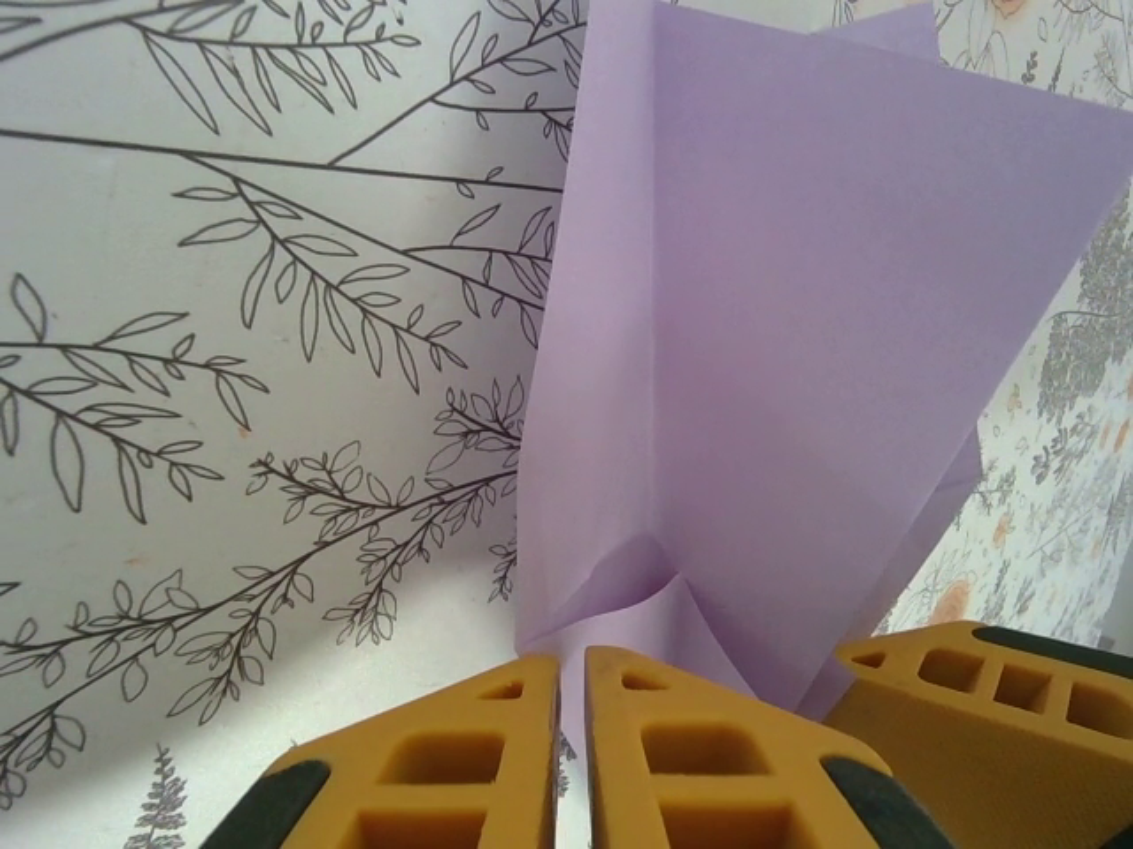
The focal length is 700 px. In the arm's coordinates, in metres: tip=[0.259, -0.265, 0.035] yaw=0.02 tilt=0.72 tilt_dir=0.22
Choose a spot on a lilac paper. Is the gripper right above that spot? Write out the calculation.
Lilac paper: pixel (762, 319)
Going straight down, the gripper lands at: (464, 603)
Offset right in the picture ≈ 0.042 m
Offset up in the picture ≈ 0.044 m
Picture right, in the arm's axes = (cos(yaw), sin(yaw)) = (cos(0.02), sin(0.02)) = (1.000, 0.020)
Picture up, in the arm's axes = (-sin(yaw), cos(yaw)) = (-0.020, 1.000)
Move = offset right × picture right + offset up × picture up = 0.042 × (1.000, 0.020) + 0.044 × (-0.020, 1.000) = (0.041, 0.045) m
Goal = tip + move = (0.259, -0.265) + (0.041, 0.045) = (0.300, -0.220) m
Length of the move = √(0.041² + 0.045²) = 0.061 m
Lined up (within 0.02 m)? 0.061 ≥ 0.02, so no
